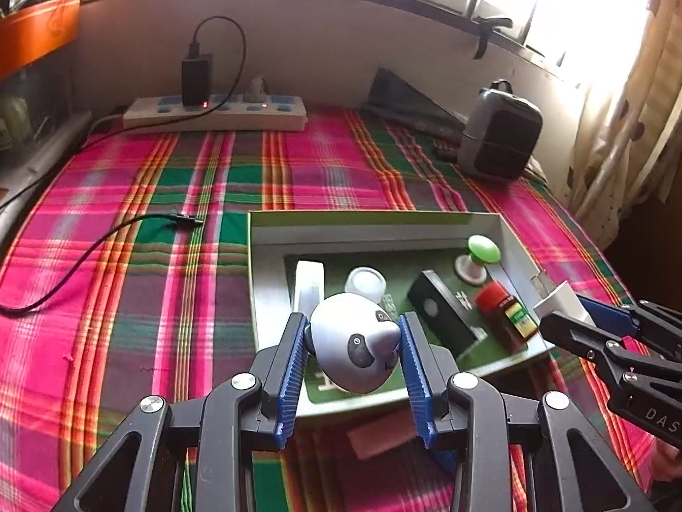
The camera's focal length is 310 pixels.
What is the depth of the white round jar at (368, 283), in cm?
21.7
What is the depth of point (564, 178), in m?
0.55
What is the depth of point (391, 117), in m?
0.50
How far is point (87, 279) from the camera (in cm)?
17.7
